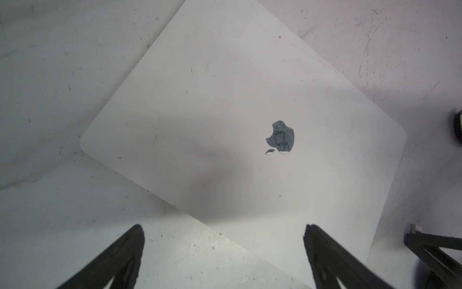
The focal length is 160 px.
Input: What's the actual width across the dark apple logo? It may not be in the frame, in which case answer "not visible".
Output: Approx. 2.6 cm
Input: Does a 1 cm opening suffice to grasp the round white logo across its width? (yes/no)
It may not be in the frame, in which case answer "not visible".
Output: not visible
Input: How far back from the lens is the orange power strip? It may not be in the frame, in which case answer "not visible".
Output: not visible
